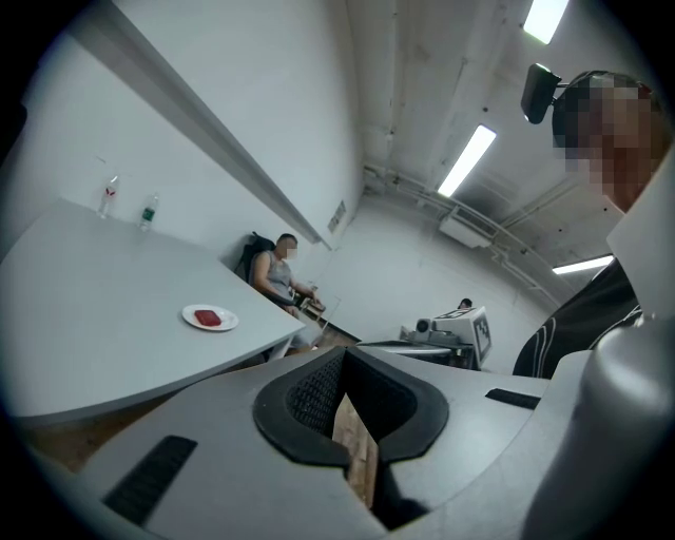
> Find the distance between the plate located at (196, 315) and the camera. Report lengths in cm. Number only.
34.9
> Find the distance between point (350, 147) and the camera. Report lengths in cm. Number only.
191.0
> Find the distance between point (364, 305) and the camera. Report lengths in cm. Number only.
317.2
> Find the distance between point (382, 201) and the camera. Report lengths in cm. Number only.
343.1
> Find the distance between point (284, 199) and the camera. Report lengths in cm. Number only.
155.7
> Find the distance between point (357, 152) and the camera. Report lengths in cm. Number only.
215.3
